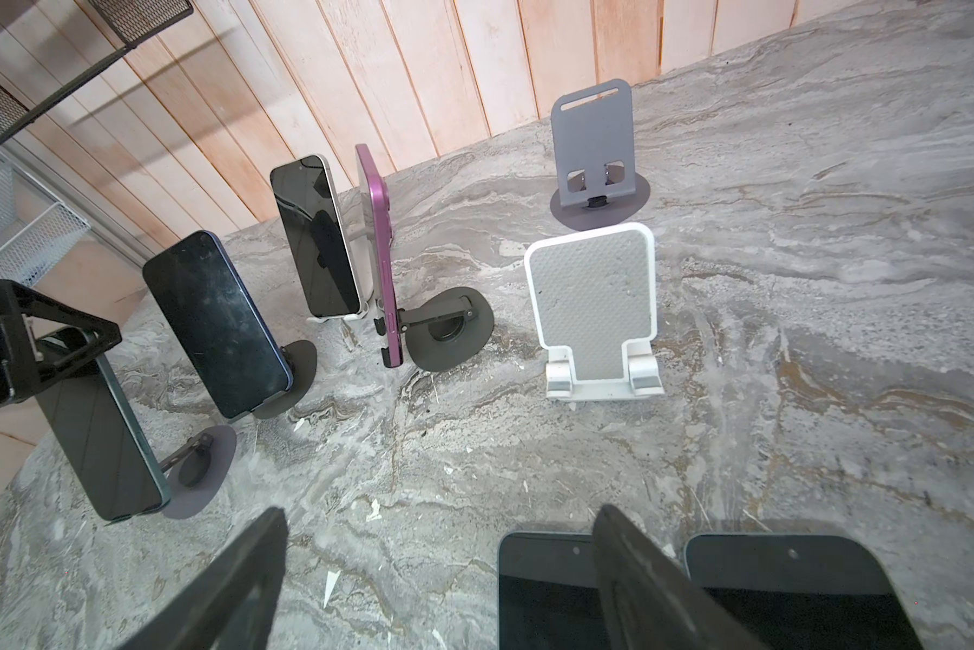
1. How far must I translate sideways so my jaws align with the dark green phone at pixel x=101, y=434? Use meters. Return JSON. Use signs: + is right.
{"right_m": -0.256}
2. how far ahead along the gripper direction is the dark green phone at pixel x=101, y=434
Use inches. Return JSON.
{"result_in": 6.0}
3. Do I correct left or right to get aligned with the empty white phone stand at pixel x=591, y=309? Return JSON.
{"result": "right"}
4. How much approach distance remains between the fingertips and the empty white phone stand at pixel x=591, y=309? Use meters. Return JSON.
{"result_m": 0.128}
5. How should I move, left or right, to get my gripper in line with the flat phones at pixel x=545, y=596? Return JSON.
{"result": "right"}
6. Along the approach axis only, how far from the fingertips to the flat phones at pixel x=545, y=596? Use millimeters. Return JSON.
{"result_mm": 44}
